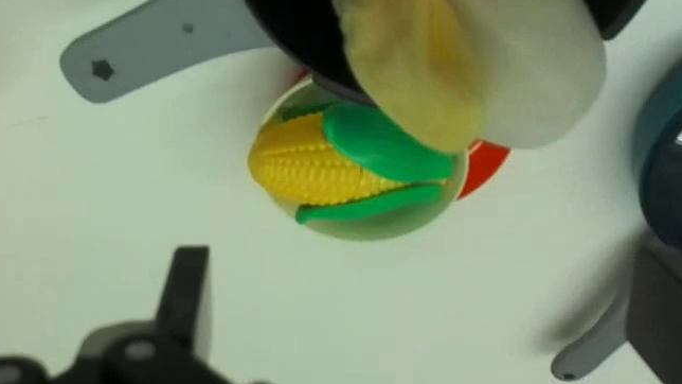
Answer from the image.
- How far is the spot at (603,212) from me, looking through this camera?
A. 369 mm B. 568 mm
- A
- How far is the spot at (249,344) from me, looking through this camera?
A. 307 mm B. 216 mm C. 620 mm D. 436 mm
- D
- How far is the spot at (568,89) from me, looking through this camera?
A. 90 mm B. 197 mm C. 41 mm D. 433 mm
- B
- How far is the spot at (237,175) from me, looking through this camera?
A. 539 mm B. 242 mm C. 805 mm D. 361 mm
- D
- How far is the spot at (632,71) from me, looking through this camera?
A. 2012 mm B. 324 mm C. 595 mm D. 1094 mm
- B
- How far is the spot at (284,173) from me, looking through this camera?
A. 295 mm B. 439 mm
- A
